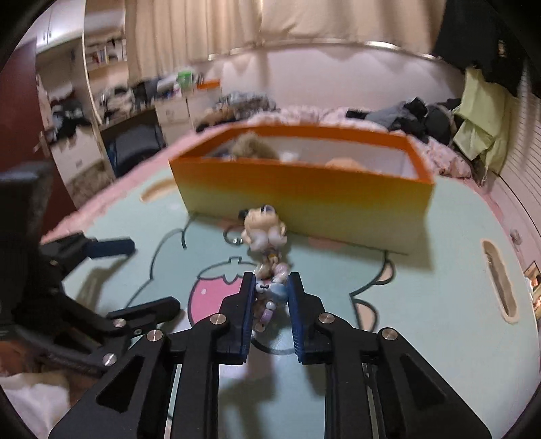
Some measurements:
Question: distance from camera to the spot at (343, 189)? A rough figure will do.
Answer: 5 inches

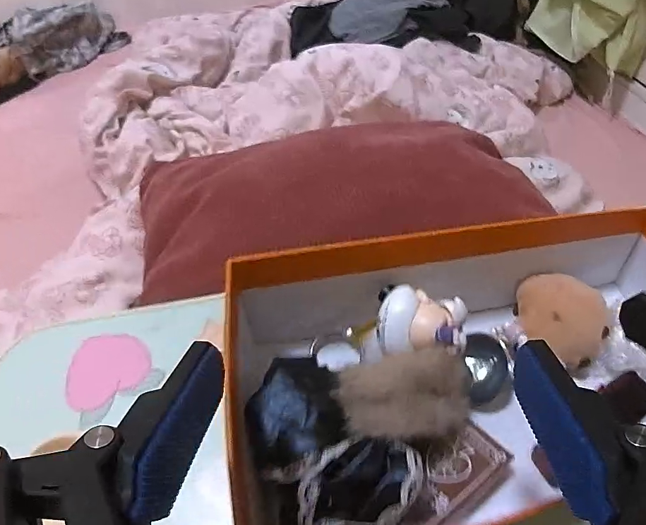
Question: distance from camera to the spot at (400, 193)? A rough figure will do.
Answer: 12 inches

